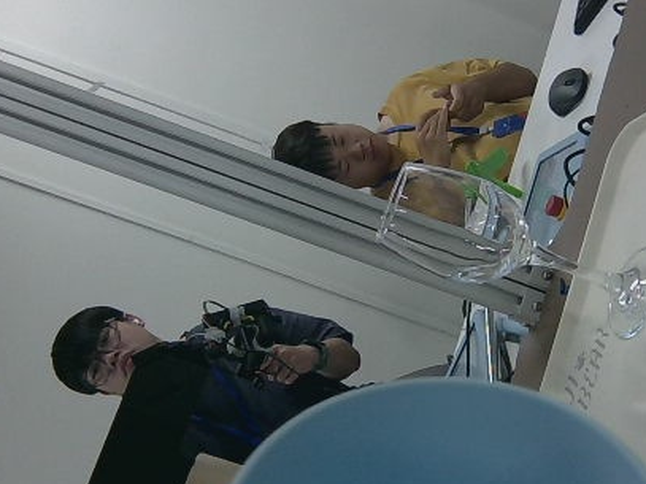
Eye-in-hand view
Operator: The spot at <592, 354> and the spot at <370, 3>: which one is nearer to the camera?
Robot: spot at <592, 354>
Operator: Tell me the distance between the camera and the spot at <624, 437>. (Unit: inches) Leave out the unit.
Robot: 18.8
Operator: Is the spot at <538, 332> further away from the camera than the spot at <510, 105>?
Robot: no
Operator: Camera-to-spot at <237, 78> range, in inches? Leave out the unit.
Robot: 108.3
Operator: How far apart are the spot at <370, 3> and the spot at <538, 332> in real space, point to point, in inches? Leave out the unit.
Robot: 91.0
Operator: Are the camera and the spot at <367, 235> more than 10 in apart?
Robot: yes
